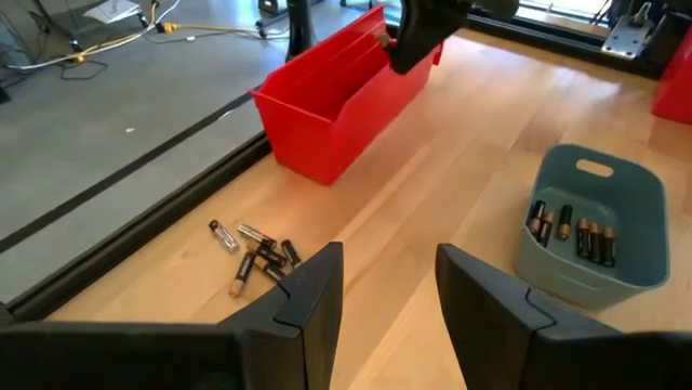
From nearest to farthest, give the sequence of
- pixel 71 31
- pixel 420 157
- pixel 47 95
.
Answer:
1. pixel 420 157
2. pixel 47 95
3. pixel 71 31

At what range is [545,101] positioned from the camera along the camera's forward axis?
0.51 m

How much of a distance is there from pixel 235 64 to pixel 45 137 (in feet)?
3.77

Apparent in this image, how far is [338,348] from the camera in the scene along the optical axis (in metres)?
0.28

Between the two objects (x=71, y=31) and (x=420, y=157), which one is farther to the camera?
(x=71, y=31)

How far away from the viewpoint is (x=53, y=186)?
1626 mm

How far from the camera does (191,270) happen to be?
1.075 feet

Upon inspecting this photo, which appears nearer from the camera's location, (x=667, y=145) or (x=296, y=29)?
(x=667, y=145)

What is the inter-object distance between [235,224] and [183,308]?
9.5cm

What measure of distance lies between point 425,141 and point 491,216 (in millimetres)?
135

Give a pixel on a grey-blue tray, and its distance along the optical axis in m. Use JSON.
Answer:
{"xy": [589, 221], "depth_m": 0.357}

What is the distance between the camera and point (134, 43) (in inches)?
101.52

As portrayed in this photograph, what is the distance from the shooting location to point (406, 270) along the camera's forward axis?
327mm

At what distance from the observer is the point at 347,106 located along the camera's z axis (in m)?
0.34

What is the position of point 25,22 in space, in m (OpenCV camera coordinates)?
(-2.446, -1.328, 2.627)

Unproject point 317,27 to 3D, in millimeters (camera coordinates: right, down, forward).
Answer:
(-254, -1360, 2783)

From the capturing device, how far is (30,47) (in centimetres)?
246.9

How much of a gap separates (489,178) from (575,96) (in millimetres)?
248
